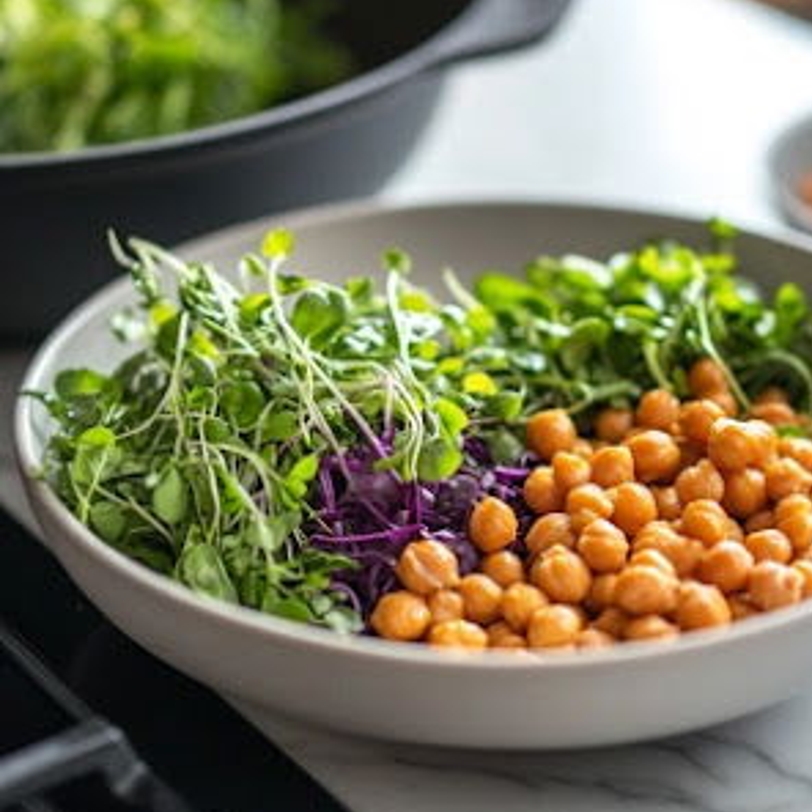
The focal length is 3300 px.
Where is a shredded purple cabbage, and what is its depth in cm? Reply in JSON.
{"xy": [401, 514], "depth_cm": 88.8}
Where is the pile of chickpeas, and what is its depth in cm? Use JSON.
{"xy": [657, 525], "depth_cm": 88.0}
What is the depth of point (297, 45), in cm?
121.6
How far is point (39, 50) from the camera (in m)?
1.16
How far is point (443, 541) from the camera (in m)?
0.88
